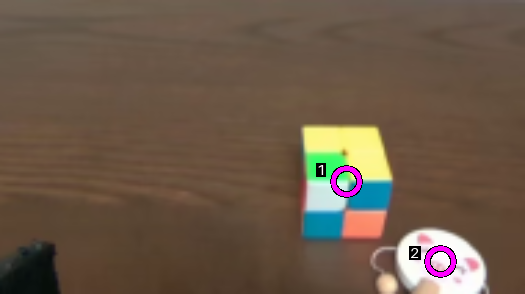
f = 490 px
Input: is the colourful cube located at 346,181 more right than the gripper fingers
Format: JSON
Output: {"estimate": true}
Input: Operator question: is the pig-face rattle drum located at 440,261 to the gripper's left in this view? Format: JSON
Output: {"estimate": false}
